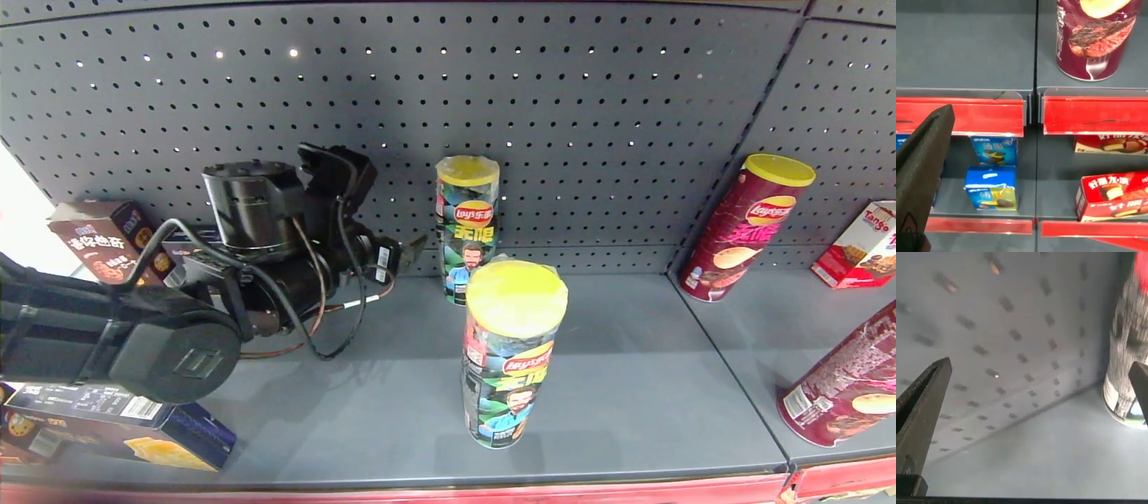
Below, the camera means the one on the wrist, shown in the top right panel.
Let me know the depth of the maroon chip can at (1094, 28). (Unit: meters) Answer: 0.207 m
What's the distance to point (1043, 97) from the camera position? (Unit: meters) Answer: 0.246 m
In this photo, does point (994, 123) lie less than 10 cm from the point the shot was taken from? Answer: No
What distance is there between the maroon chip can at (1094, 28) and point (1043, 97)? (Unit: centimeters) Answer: 7.7 cm
